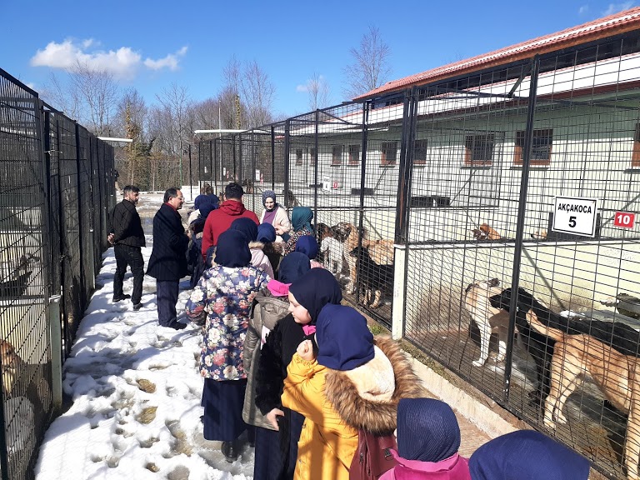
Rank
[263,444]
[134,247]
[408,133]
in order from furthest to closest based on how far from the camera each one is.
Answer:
1. [134,247]
2. [408,133]
3. [263,444]

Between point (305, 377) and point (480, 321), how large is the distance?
3.49m

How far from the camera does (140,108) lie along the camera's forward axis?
1748 inches

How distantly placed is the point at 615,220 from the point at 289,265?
302 centimetres

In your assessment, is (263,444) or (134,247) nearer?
(263,444)

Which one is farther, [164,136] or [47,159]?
[164,136]

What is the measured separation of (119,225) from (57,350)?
273cm

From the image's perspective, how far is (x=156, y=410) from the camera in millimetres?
4340

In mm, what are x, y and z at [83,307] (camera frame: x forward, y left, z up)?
(6867, 3442, -989)

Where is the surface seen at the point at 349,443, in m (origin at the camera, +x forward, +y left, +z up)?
(2.31, -0.15, -1.00)

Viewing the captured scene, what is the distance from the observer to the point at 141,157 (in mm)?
33562

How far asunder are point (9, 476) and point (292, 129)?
27.4ft

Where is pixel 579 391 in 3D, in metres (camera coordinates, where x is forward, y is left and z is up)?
(4.21, -2.32, -1.35)

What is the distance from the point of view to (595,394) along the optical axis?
4.00 m

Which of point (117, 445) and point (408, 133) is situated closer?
point (117, 445)

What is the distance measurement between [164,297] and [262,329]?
3.68 metres

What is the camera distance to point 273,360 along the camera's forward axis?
287cm

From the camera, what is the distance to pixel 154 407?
4.40 metres

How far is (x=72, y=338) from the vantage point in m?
5.74

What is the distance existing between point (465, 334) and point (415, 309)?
2.67ft

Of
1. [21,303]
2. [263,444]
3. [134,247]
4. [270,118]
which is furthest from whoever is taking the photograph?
[270,118]

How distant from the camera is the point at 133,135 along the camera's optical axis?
35875 millimetres

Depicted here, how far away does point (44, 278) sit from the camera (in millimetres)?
4125
